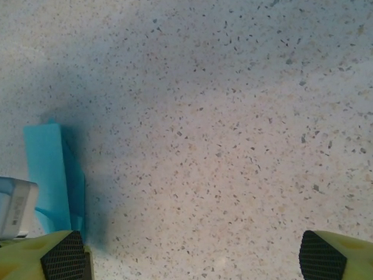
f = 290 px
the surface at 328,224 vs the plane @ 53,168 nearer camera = surface at 328,224
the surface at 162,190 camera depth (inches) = 9.9
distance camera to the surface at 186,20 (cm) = 24.0
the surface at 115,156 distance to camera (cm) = 28.4
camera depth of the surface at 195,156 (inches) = 9.1
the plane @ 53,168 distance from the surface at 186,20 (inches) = 8.2
